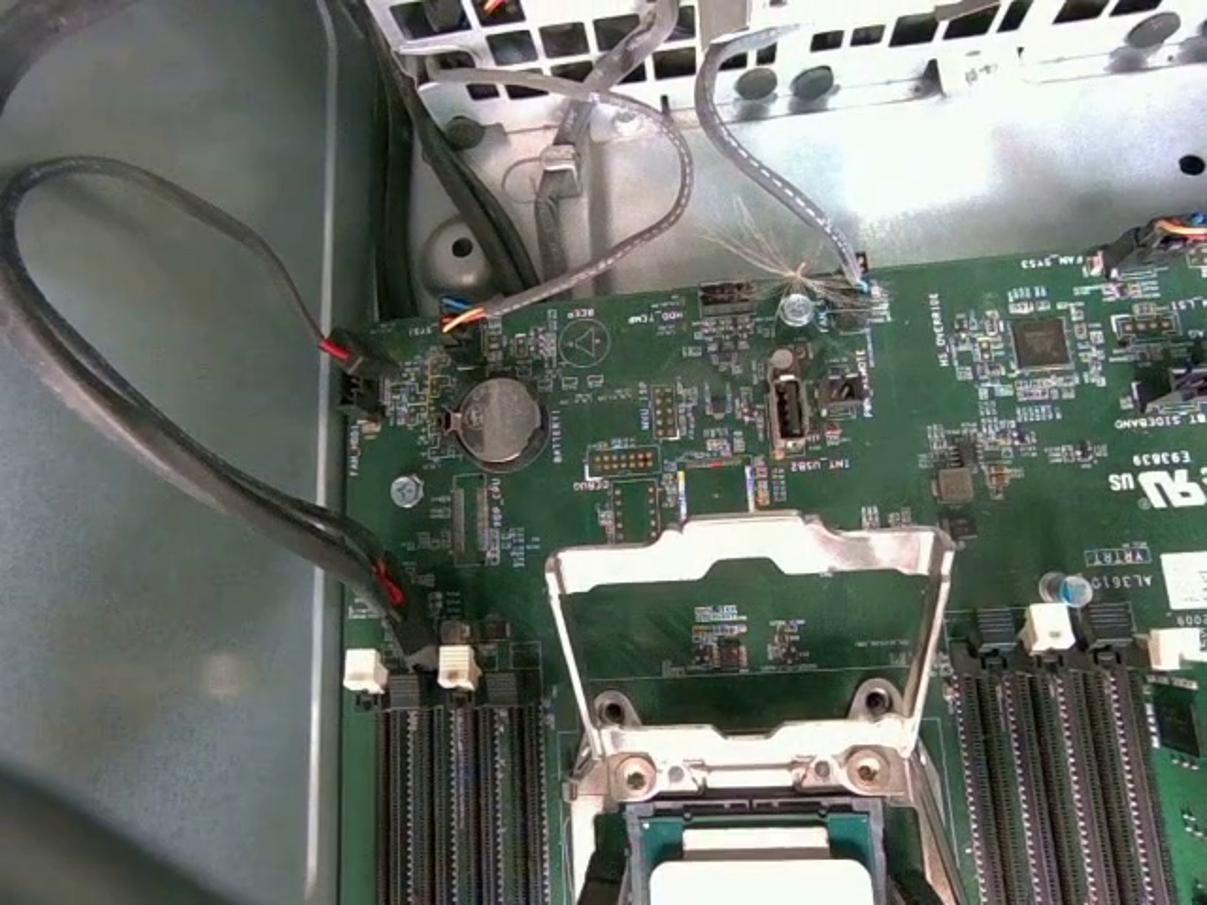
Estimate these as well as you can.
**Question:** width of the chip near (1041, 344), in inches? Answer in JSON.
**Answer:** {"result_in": 0.4}

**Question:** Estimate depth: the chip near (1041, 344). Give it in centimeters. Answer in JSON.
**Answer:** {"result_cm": 16.5}

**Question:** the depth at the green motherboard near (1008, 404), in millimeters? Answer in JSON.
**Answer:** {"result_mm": 163}

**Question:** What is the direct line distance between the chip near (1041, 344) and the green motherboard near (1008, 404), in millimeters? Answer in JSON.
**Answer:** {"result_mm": 16}

